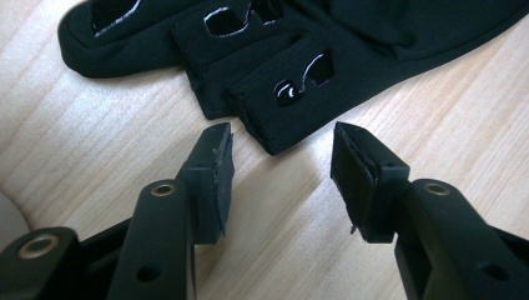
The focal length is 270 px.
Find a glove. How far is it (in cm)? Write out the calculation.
Position in the image: (116, 41)
Opposite edges: (59, 38), (171, 38)
Size in the image = 171 − 59 = 112 px
Real size ≈ 3.9 cm
Depth = focal length × real size ÷ size in the image = 270 × 3.9 ÷ 112 = 9.4 cm
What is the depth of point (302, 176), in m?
0.115
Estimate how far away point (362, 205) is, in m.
0.080
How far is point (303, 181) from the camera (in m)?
0.115
